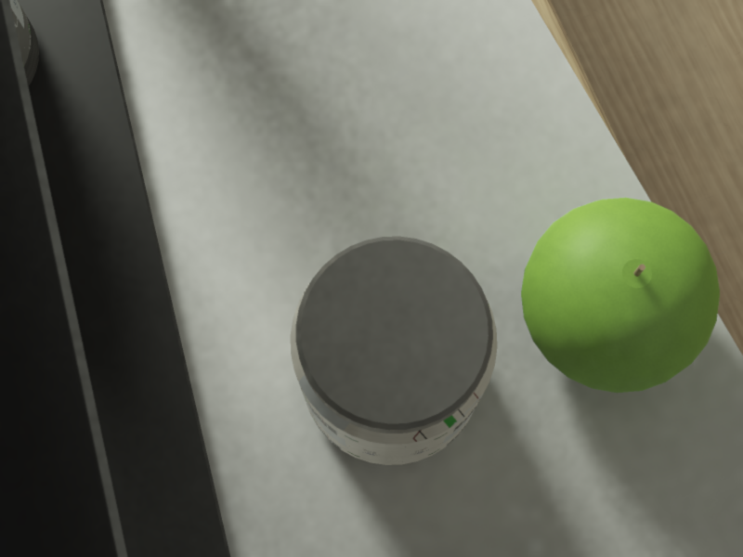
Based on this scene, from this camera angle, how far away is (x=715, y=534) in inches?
21.92

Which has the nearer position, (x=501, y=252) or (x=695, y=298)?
(x=695, y=298)

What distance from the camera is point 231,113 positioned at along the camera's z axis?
0.60m

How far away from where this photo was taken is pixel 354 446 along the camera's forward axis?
51.7 cm

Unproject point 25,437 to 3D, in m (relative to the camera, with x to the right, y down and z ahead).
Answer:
(-0.083, 0.038, 0.310)

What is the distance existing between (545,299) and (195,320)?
0.16 m

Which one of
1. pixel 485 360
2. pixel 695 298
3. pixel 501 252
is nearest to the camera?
pixel 485 360

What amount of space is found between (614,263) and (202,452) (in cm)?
19.3

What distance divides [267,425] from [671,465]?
178 millimetres

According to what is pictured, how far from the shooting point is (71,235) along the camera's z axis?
0.58 m

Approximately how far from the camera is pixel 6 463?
30.8 cm

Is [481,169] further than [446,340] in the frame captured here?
Yes

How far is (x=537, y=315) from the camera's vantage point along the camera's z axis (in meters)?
0.53

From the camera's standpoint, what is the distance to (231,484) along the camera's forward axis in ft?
1.84

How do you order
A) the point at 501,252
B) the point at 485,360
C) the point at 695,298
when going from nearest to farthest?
the point at 485,360 → the point at 695,298 → the point at 501,252

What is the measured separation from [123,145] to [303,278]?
0.335 ft

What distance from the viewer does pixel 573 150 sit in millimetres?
598

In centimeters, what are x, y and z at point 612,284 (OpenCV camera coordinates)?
(9.5, 0.2, 50.7)

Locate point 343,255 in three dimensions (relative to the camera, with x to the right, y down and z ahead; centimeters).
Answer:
(-1.0, -0.8, 47.6)

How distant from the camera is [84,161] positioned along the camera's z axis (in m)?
0.58

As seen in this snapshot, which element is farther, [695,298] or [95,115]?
[95,115]

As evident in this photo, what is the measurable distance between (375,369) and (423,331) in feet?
0.07

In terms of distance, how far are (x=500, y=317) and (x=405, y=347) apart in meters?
0.12
